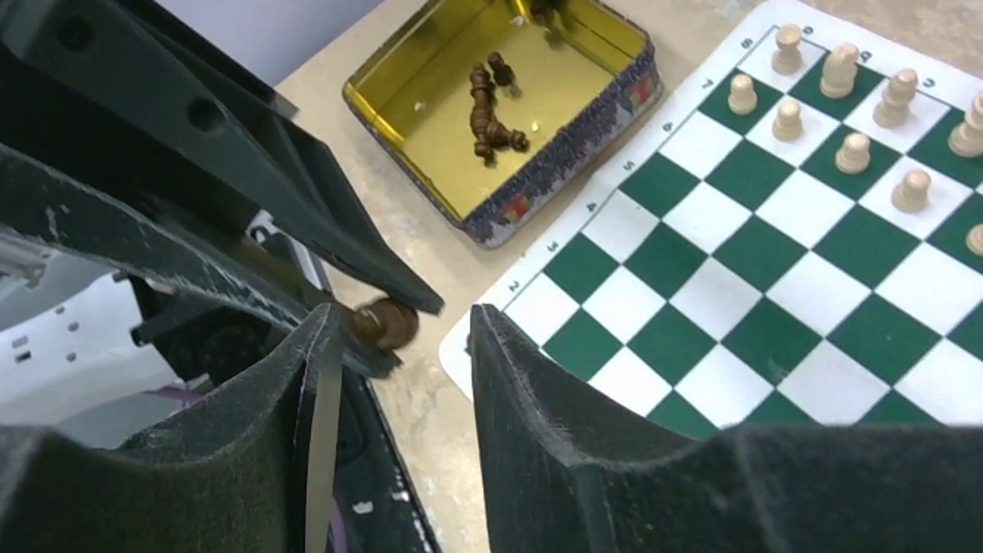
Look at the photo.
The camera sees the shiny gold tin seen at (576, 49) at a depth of 47.3 centimetres.
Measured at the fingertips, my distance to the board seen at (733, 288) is 29.3 centimetres.
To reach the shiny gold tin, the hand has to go right.
